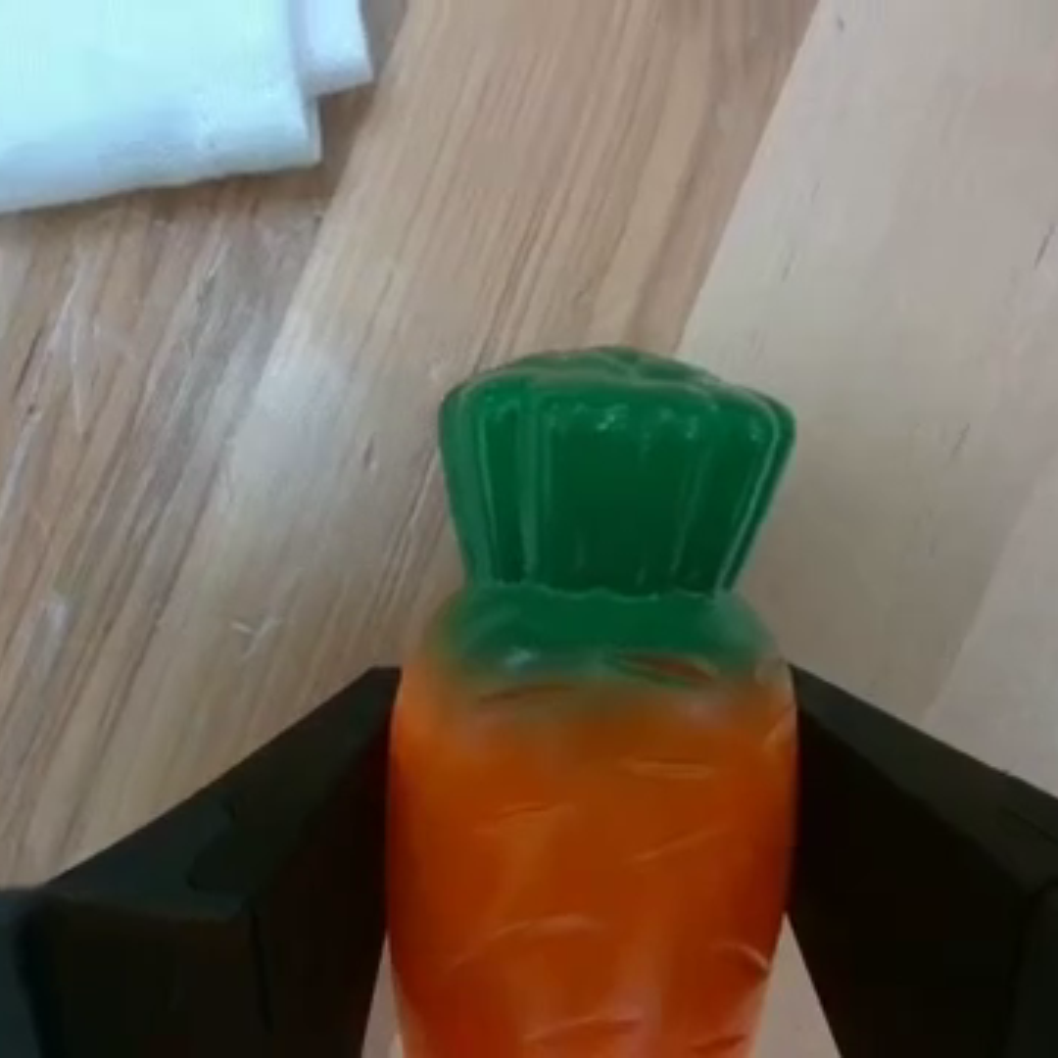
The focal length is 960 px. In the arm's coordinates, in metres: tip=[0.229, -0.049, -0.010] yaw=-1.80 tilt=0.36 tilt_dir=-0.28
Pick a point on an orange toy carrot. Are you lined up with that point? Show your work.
Orange toy carrot: at (592, 794)
Going straight down, the gripper lands at: (570, 705)
Error right in the picture ≈ 0.000 m
Error up in the picture ≈ -0.003 m
Picture right, in the arm's axes = (cos(yaw), sin(yaw)) = (cos(-1.80), sin(-1.80)) = (-0.227, -0.974)
Picture up, in the arm's axes = (-sin(yaw), cos(yaw)) = (0.974, -0.227)
Move = error right × picture right + error up × picture up = 0.000 × (-0.227, -0.974) + (-0.003) × (0.974, -0.227) = (-0.003, 0.001) m
Goal = tip + move = (0.229, -0.049) + (-0.003, 0.001) = (0.226, -0.048) m
Length of the move = √((-0.003)² + 0.001²) = 0.003 m
Lined up (within 0.02 m)? 0.003 < 0.02, so yes
